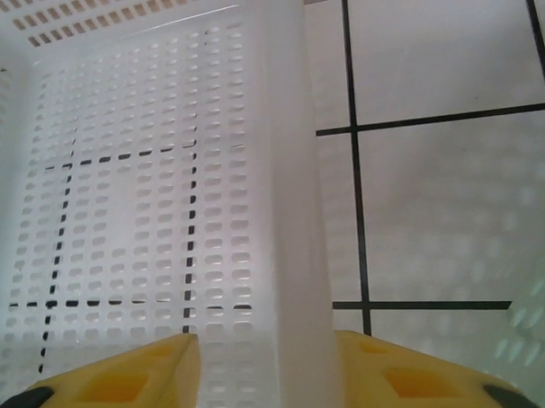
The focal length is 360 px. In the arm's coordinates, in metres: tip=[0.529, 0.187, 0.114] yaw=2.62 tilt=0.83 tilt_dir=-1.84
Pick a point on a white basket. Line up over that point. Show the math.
White basket: pixel (146, 210)
Where the gripper would land: (314, 345)
Offset right in the picture ≈ -0.100 m
Offset up in the picture ≈ 0.082 m
Picture right, in the arm's axes = (cos(yaw), sin(yaw)) = (cos(2.62), sin(2.62)) = (-0.867, 0.498)
Picture up, in the arm's axes = (-sin(yaw), cos(yaw)) = (-0.498, -0.867)
Move = offset right · picture right + offset up · picture up = -0.100 · (-0.867, 0.498) + 0.082 · (-0.498, -0.867) = (0.046, -0.121) m
Target = tip + move = (0.529, 0.187) + (0.046, -0.121) = (0.575, 0.066) m
Distance to move = √(0.046² + (-0.121)²) = 0.129 m
Lined up to begin with (within 0.02 m)? 0.129 ≥ 0.02, so no
